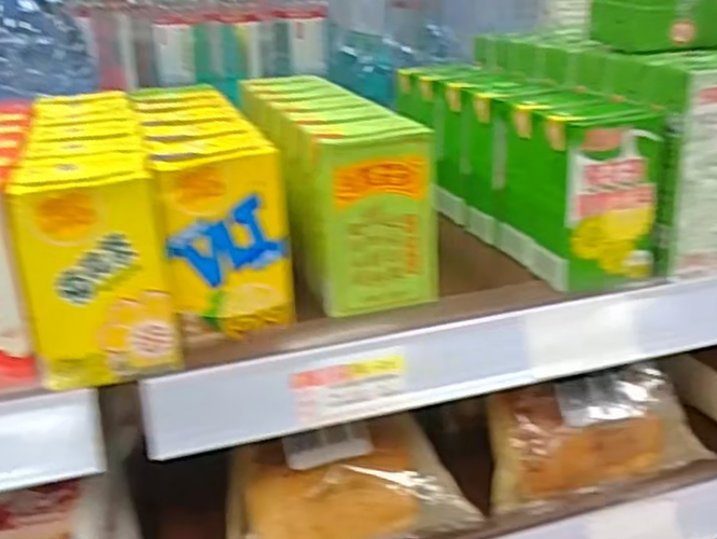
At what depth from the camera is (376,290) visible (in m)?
0.451

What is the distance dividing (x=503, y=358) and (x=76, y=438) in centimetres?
23.9

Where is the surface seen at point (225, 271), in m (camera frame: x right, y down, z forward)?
(-0.072, 0.001, 0.412)

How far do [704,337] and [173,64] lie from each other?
1.689ft

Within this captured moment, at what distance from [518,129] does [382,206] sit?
0.117 metres

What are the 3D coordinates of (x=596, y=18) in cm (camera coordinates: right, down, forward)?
(16.4, -17.2, 52.2)

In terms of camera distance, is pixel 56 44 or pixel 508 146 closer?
pixel 508 146

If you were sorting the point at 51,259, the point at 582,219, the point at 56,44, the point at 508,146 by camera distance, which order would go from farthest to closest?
1. the point at 56,44
2. the point at 508,146
3. the point at 582,219
4. the point at 51,259

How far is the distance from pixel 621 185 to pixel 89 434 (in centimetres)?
33.3

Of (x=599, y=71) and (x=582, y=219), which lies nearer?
(x=582, y=219)

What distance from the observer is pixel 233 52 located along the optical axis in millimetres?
729

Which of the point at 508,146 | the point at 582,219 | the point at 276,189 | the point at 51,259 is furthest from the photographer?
the point at 508,146

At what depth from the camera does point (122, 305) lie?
1.245 ft

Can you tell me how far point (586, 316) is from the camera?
0.462m

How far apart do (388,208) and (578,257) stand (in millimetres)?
122

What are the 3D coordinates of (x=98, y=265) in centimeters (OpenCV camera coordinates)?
(-12.7, -0.2, 36.9)

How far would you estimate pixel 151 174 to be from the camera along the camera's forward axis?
37.0 centimetres

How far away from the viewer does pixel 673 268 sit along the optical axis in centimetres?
47.4

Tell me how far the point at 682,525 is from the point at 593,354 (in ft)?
0.596

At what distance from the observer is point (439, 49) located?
0.767 m

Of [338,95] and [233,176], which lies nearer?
[233,176]

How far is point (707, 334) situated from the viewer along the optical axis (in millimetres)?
497

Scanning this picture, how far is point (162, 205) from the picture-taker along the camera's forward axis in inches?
14.87
